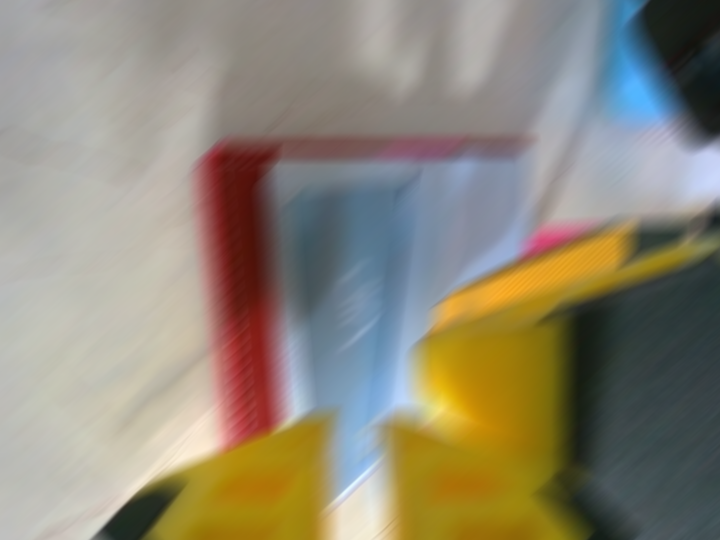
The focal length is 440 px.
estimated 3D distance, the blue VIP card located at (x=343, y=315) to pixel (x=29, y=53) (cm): 8
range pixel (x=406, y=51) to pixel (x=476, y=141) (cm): 5
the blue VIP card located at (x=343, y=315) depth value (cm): 12
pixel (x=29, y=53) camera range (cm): 7
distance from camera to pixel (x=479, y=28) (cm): 17
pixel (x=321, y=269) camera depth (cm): 11
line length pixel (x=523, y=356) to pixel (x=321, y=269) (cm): 5
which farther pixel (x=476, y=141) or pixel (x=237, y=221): pixel (x=476, y=141)
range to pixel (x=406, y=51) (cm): 14
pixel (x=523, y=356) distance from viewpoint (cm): 8
